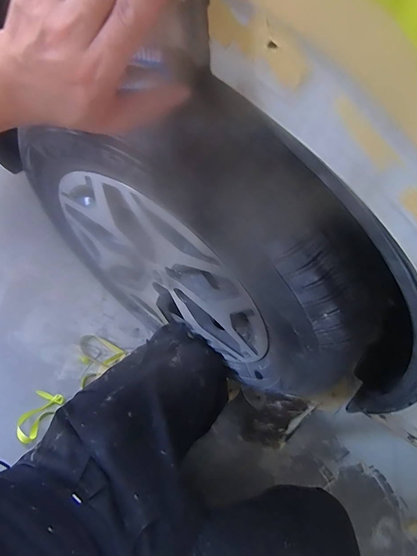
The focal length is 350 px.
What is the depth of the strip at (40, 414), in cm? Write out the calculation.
Opposite edges: (60, 394), (21, 443)
Real span ≈ 15.6 cm
Span in the image = sqrt((60 - 21)^2 + (443 - 394)^2) = 63 px
Distance = focal length * real span / span in the image = 350 * 15.6 / 63 = 86.7 cm
